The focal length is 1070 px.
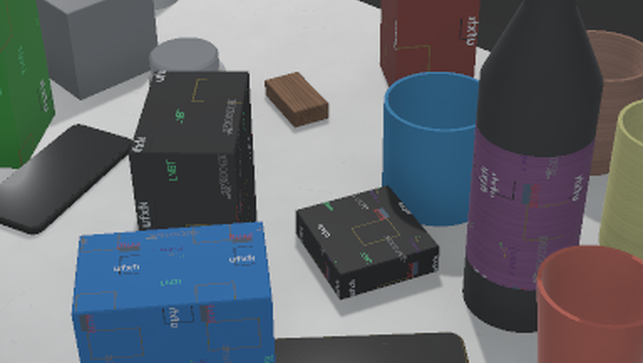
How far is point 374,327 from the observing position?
2.546 ft

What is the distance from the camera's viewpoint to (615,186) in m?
0.803

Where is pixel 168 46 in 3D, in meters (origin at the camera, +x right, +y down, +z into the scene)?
(-0.124, -0.110, 0.861)

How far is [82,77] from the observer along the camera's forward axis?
1016 mm

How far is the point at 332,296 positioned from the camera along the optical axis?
80.1 cm

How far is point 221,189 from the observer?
2.143 ft

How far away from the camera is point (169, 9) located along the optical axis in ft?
3.876

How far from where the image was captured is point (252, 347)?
57.0cm

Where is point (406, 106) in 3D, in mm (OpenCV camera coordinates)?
(69, -62, 892)

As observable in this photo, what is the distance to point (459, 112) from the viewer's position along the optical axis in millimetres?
899

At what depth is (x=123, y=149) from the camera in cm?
94.4
